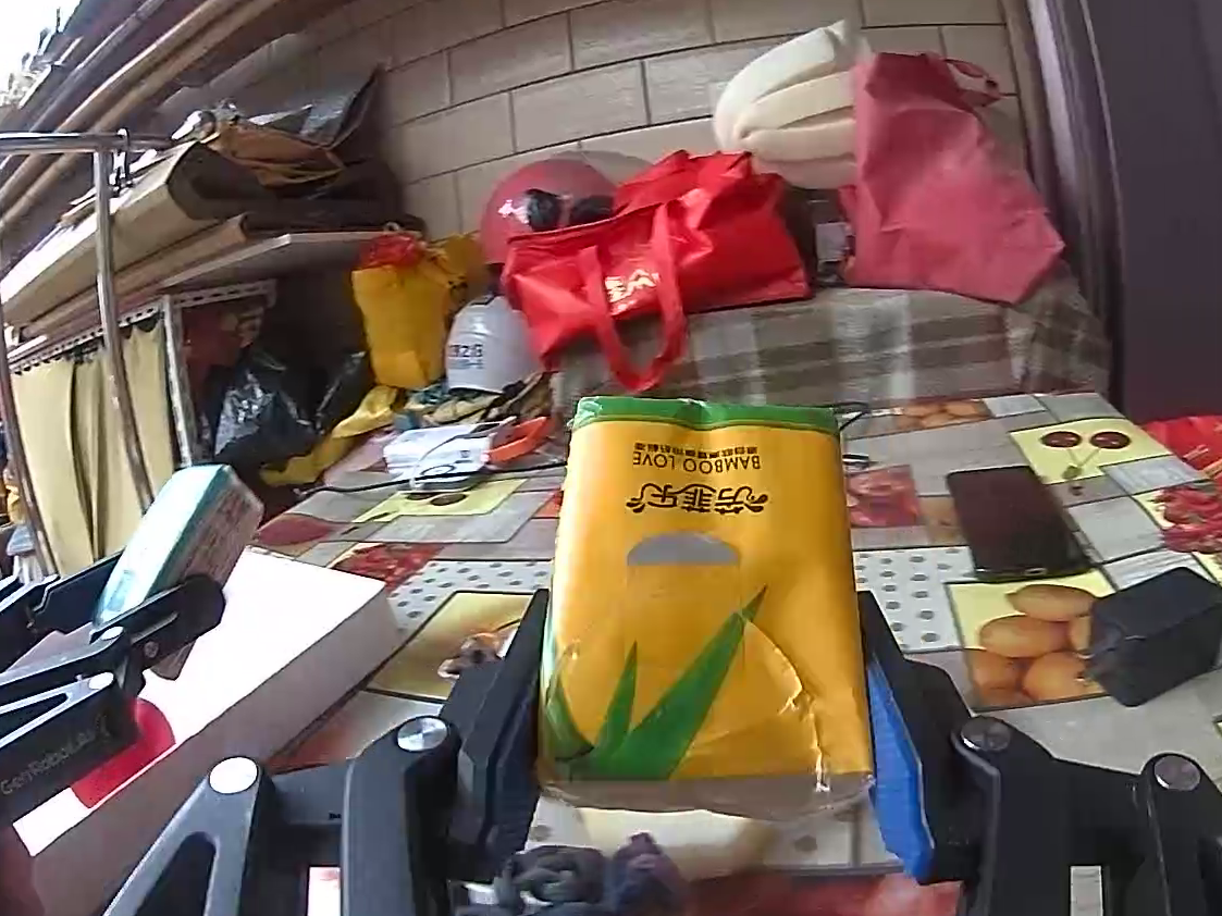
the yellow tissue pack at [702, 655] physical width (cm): 4.7
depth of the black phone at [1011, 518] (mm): 421
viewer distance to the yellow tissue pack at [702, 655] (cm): 9.3
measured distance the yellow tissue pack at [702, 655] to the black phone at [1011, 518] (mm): 389
